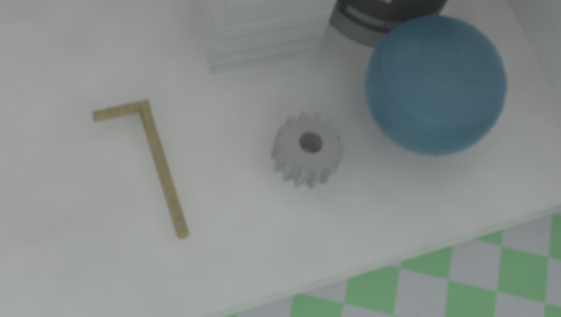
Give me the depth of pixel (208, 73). Pixel (208, 73) sits about 547mm away.
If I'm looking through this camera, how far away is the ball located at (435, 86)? It's 492mm away.
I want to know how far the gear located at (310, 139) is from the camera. It's roughly 530mm from the lens.
